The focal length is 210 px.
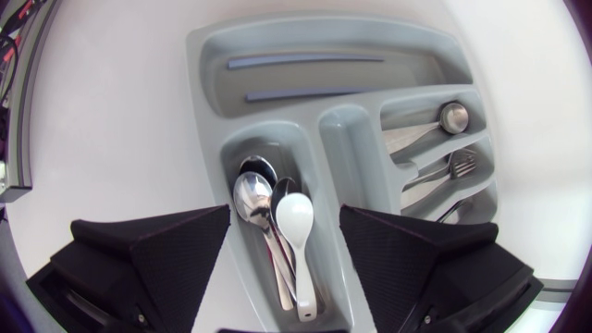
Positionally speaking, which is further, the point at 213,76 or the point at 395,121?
the point at 395,121

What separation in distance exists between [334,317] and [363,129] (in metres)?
0.161

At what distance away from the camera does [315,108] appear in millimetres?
137

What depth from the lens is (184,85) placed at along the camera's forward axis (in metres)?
0.156

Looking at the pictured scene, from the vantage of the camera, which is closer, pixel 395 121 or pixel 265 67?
pixel 265 67

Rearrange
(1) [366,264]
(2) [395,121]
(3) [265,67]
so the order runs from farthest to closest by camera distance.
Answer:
(2) [395,121] > (3) [265,67] > (1) [366,264]

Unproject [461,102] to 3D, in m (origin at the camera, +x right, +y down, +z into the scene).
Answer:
(0.257, -0.080, 0.225)

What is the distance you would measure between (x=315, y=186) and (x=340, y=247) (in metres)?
0.047

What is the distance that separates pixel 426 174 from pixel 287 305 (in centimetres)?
19.9

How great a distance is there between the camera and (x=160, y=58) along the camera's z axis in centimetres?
15.1

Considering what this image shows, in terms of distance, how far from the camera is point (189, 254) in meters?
0.070

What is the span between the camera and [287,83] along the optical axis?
0.178 metres

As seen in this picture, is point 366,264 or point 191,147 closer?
point 366,264

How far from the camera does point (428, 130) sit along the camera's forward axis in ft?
0.701

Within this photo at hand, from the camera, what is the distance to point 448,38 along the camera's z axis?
0.654 ft

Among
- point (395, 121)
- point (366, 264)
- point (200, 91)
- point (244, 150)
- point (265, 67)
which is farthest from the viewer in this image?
point (395, 121)

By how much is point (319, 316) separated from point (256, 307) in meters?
0.068

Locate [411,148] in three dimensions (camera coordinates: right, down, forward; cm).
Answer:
(13.6, -0.8, 20.4)

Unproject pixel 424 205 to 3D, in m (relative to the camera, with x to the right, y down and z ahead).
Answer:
(0.153, 0.056, 0.195)

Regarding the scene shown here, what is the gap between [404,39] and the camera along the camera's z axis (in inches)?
7.84

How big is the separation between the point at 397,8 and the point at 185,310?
434 millimetres

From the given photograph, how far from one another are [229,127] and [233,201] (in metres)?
0.050

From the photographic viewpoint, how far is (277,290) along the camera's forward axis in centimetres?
14.9
